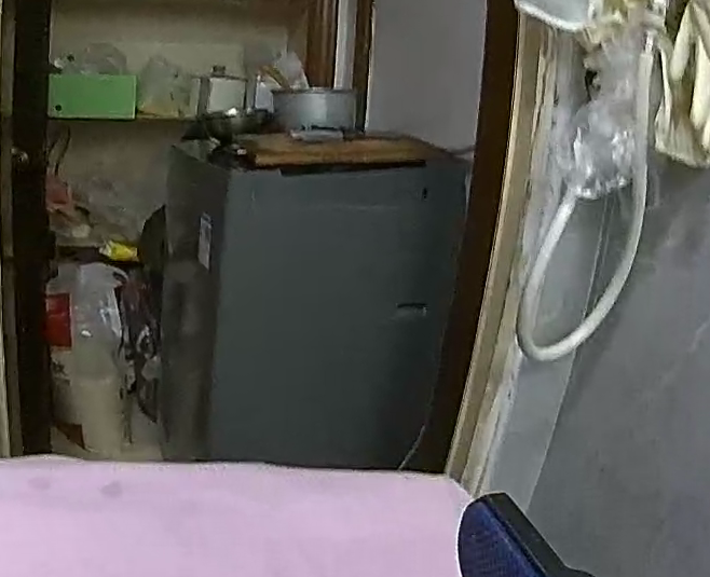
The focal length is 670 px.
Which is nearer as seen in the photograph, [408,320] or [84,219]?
[408,320]

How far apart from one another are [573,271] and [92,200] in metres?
1.474

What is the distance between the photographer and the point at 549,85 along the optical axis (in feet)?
2.702

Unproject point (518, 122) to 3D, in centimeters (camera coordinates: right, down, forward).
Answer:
(22.9, -22.1, 86.8)

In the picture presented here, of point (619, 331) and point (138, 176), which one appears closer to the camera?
point (619, 331)

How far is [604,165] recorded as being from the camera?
71.9cm

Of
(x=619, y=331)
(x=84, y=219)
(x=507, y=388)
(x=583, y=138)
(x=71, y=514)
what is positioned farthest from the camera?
(x=84, y=219)

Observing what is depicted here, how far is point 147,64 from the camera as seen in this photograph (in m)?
1.857

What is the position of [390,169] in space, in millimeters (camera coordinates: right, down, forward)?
(68, -213, 1197)

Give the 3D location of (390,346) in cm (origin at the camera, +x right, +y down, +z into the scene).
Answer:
(7.0, 11.3, 130.0)

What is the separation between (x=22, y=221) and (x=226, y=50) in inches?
35.77

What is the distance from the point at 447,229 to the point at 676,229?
0.565 meters

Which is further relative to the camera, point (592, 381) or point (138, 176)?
point (138, 176)

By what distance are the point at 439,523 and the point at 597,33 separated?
23.46 inches

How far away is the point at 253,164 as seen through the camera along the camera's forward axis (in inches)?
44.55

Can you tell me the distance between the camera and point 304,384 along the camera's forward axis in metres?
1.245

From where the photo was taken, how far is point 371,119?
70.69 inches

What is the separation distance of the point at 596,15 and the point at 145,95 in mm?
1443

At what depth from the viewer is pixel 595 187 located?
72.5cm

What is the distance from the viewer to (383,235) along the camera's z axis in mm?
1222

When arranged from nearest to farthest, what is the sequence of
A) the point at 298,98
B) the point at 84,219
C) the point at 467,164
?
the point at 467,164
the point at 298,98
the point at 84,219

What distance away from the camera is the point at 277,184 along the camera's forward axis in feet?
3.634

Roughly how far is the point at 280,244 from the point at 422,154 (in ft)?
1.075
